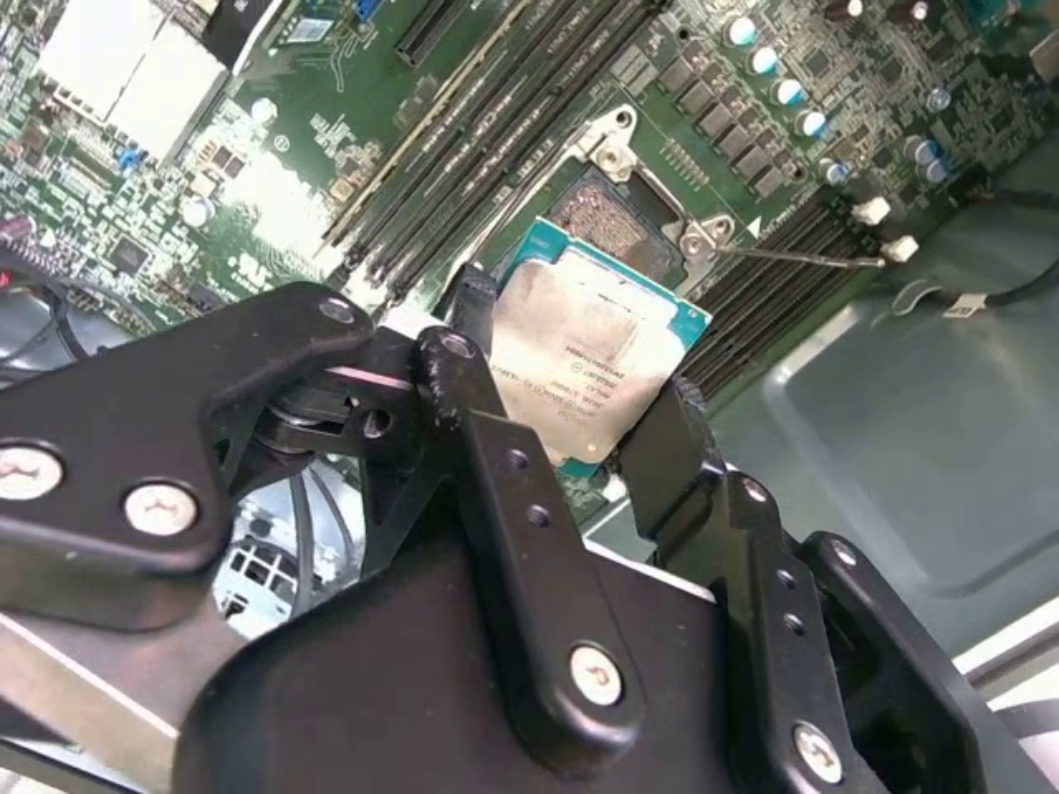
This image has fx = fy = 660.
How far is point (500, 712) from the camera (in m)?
0.06
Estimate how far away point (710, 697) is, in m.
0.08
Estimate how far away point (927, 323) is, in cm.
23.7
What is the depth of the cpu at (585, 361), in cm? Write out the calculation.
Physical span: about 4.3 cm
Opposite edges: (493, 306), (651, 401)
Apparent span = sqrt((651 - 493)^2 + (401 - 306)^2) = 184 px
Distance from the camera = focal length * physical span / apparent span = 660 * 4.3 / 184 = 15.4 cm
